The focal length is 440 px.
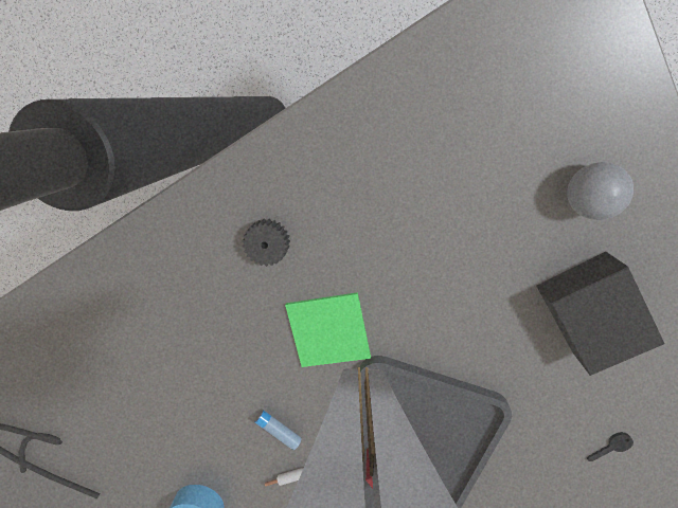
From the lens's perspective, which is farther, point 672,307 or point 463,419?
point 463,419

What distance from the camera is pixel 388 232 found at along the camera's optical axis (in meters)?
0.377

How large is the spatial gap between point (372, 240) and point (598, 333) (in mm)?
195

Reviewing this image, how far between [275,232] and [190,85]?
82.6 cm

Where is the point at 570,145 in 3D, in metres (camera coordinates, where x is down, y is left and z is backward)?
(-0.084, -0.178, -0.342)

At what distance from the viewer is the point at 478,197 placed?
361 millimetres

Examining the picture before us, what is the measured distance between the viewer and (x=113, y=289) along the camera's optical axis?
0.418 meters

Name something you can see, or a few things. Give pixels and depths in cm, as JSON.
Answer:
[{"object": "tray", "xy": [444, 421], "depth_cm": 43.4}, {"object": "battery", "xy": [278, 430], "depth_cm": 44.2}, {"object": "gear", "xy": [266, 242], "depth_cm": 38.8}, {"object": "ball", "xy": [600, 191], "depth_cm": 31.2}, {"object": "box", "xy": [601, 312], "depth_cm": 34.7}, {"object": "tile", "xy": [328, 329], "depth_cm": 40.9}]

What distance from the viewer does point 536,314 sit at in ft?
1.284

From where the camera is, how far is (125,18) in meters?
1.003

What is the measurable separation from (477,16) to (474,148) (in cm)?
9.3

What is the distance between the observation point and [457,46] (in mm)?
325

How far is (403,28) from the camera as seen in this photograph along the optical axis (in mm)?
964

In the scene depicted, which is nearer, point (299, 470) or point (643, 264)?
point (643, 264)

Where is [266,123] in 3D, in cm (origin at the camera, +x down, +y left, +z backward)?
(-10.5, 5.8, -35.5)

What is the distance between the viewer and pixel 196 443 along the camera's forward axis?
1.554ft

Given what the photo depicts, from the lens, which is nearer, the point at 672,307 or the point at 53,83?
the point at 672,307

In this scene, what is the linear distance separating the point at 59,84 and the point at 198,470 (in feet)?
3.309
